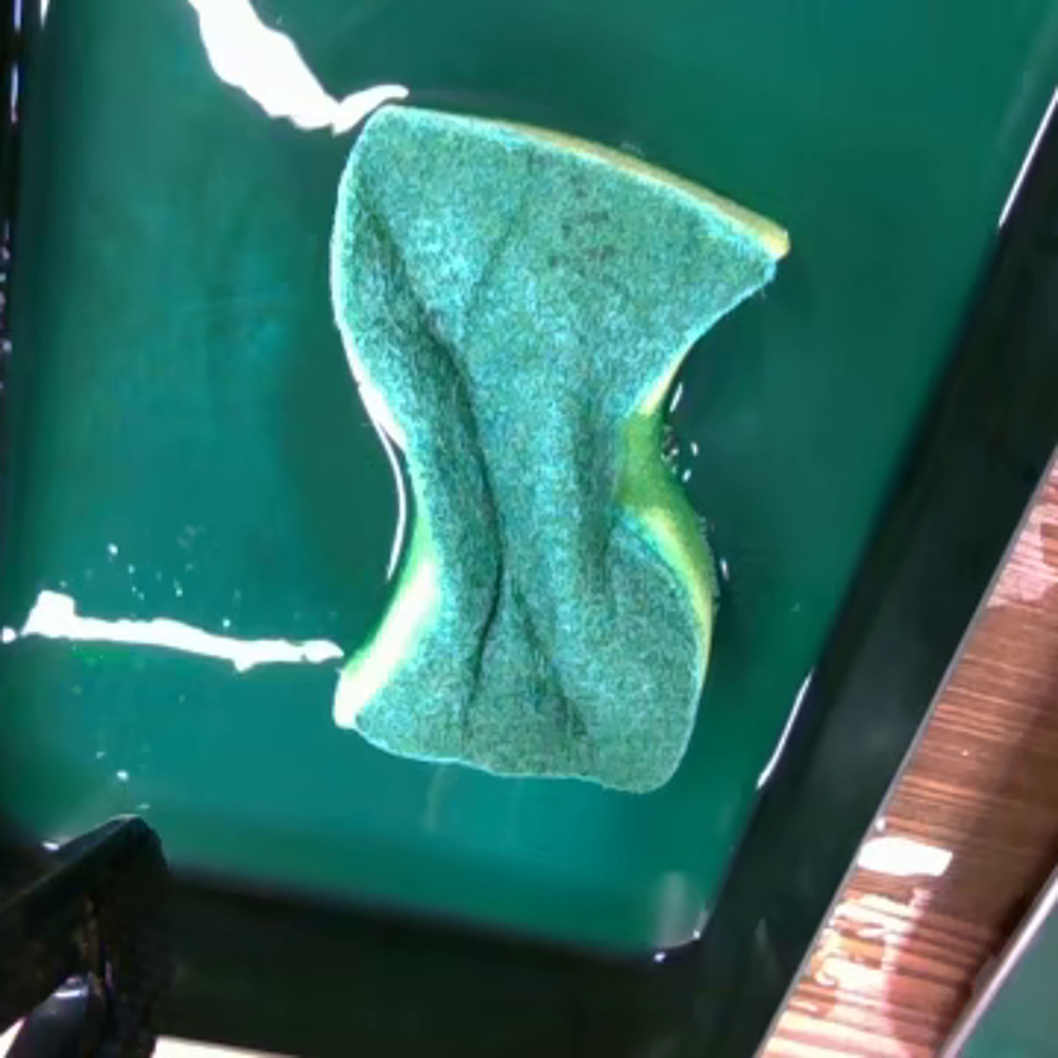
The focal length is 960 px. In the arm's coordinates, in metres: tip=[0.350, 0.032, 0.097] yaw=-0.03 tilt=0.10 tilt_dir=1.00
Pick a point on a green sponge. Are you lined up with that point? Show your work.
Green sponge: at (545, 265)
Going straight down, the gripper lands at: (620, 563)
Error right in the picture ≈ -0.012 m
Error up in the picture ≈ 0.051 m
Picture right, in the arm's axes = (cos(yaw), sin(yaw)) = (cos(-0.03), sin(-0.03)) = (1.000, -0.030)
Picture up, in the arm's axes = (-sin(yaw), cos(yaw)) = (0.030, 1.000)
Move = error right × picture right + error up × picture up = -0.012 × (1.000, -0.030) + 0.051 × (0.030, 1.000) = (-0.010, 0.051) m
New position = tip + move = (0.350, 0.032) + (-0.010, 0.051) = (0.340, 0.083) m
Length of the move = √((-0.010)² + 0.051²) = 0.052 m
Lined up (within 0.02 m)? 0.052 ≥ 0.02, so no
